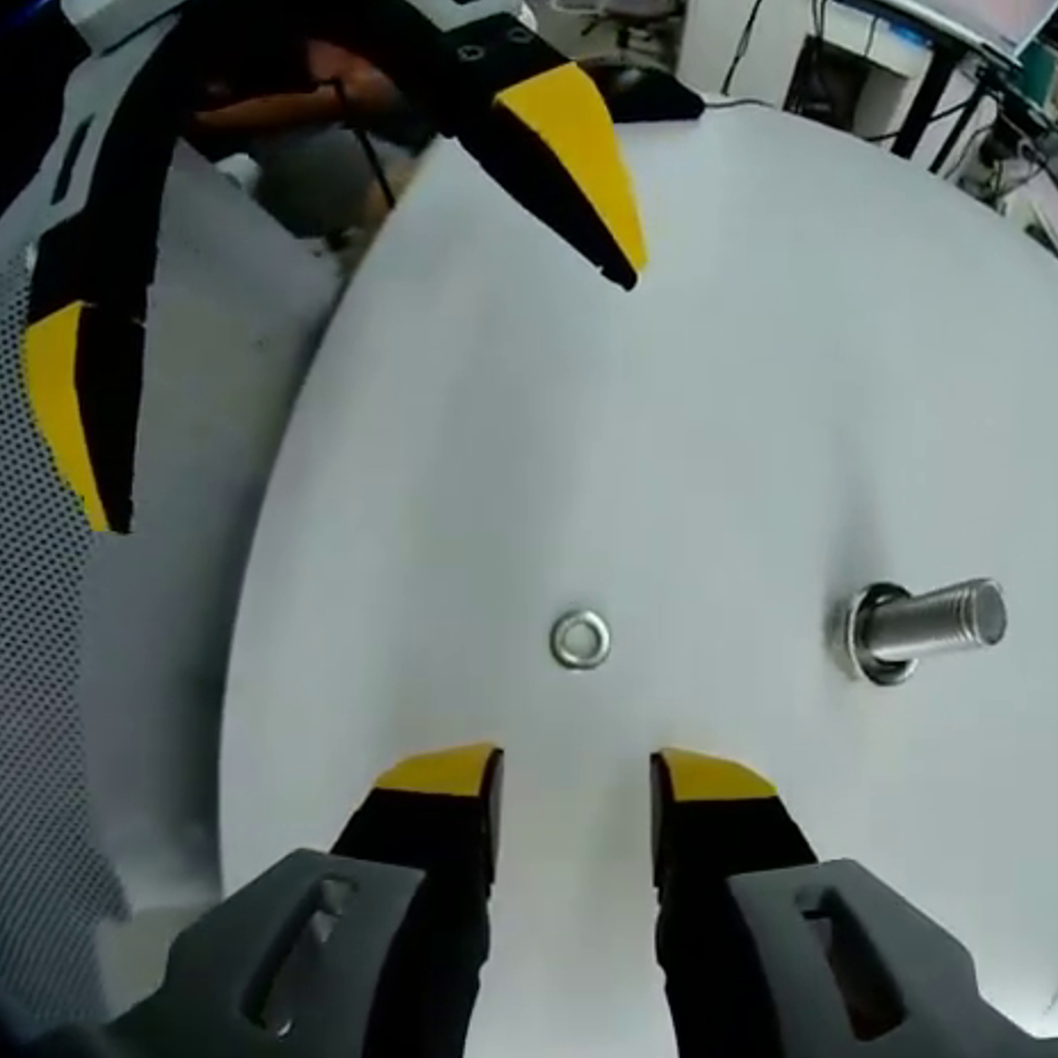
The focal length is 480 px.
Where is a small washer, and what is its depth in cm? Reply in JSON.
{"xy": [578, 623], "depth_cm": 15.1}
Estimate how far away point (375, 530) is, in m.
0.16
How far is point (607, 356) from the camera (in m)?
0.18
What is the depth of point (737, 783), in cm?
8.1
